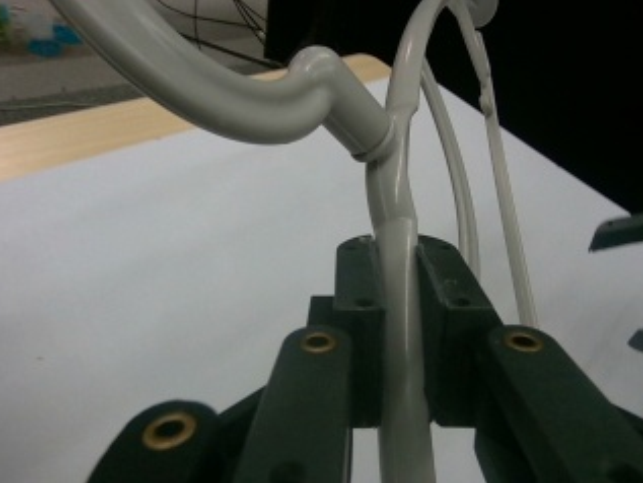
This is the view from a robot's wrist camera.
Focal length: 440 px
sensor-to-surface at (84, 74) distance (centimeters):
165
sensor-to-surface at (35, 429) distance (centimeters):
24
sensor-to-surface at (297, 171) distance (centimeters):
44
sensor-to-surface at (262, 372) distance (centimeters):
29
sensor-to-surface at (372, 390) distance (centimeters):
8
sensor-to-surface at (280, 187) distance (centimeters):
42
